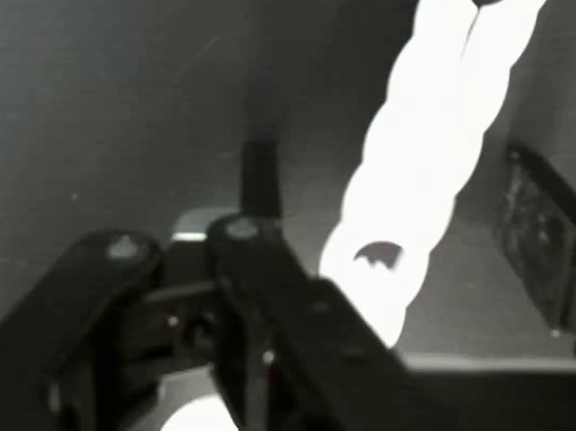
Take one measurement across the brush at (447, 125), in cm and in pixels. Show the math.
Physical span ≈ 2.3 cm
Opposite edges: (385, 99), (483, 140)
Span in pixels = √((483 − 385)² + (140 − 99)²) = 106 px
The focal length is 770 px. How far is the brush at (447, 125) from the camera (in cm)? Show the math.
Depth = focal length × physical span ÷ span in pixels = 770 × 2.3 ÷ 106 = 16.7 cm
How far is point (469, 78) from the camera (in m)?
0.161
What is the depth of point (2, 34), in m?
0.163
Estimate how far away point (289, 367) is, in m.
0.089
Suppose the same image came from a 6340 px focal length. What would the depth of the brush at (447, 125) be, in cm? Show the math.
Depth = focal length × physical span ÷ span in pixels = 6340 × 2.3 ÷ 106 = 137.6 cm
